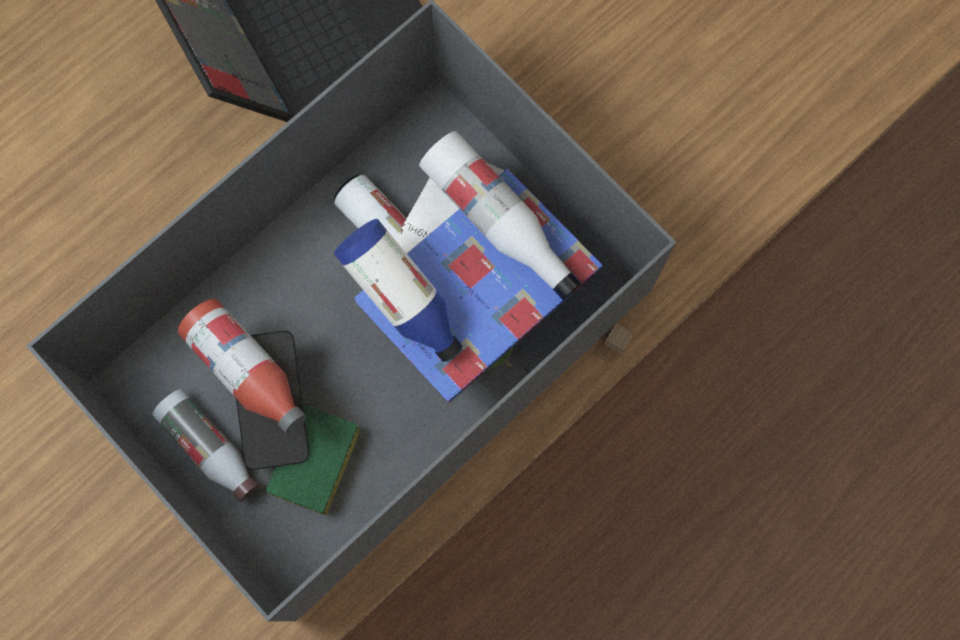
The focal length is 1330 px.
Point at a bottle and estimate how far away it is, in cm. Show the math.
Position in the image: (240, 363)
Opposite edges: (191, 310), (298, 426)
Size in pixels = √((298 − 191)² + (426 − 310)²) = 158 px
True size ≈ 18.3 cm
Depth = focal length × true size ÷ size in pixels = 1330 × 18.3 ÷ 158 = 154.0 cm
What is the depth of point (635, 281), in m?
1.473
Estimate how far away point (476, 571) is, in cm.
220.2
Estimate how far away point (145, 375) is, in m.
1.660
